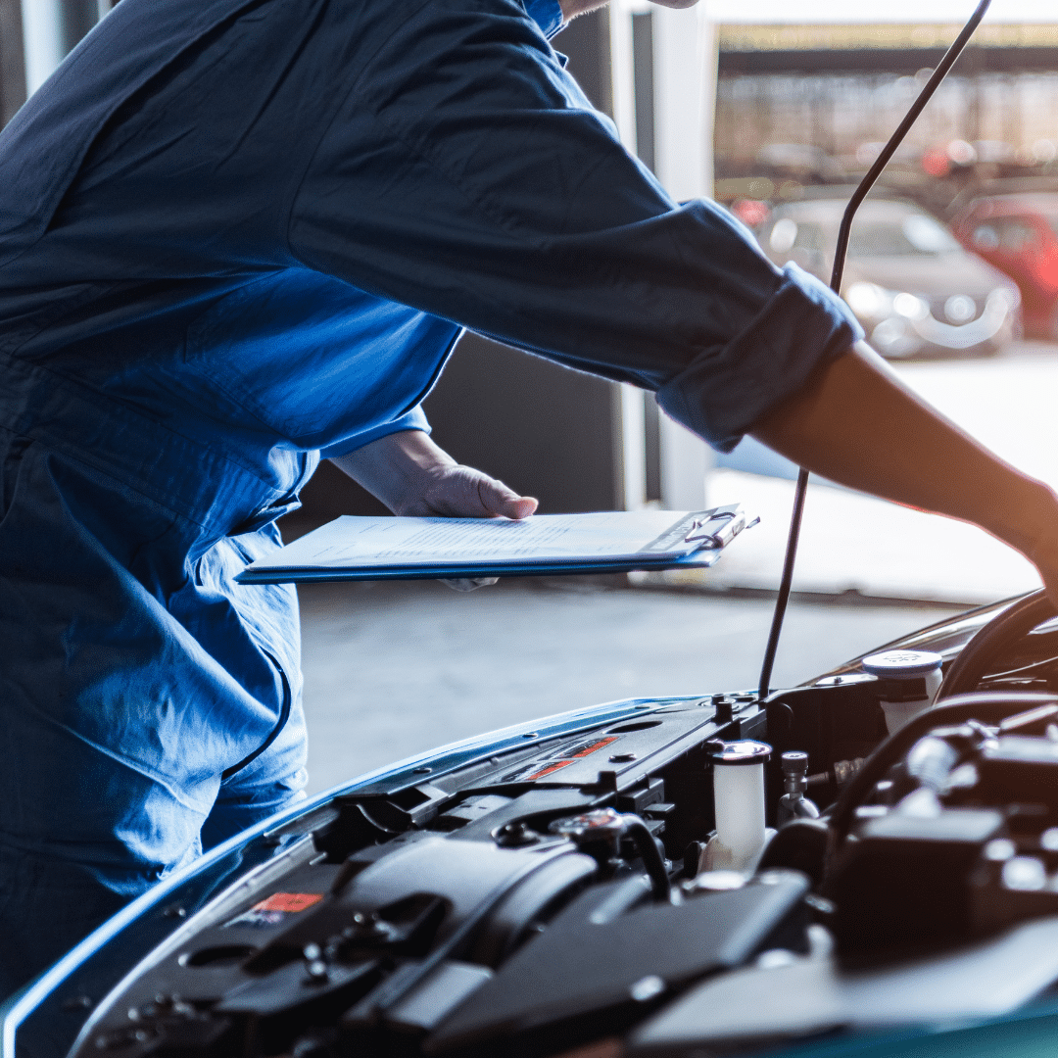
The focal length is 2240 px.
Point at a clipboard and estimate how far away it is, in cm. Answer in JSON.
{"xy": [504, 547], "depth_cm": 127.1}
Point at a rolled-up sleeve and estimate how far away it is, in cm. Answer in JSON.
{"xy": [380, 432], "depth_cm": 152.5}
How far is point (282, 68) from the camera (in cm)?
117.3
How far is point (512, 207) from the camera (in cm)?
111.3
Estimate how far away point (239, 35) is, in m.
1.199
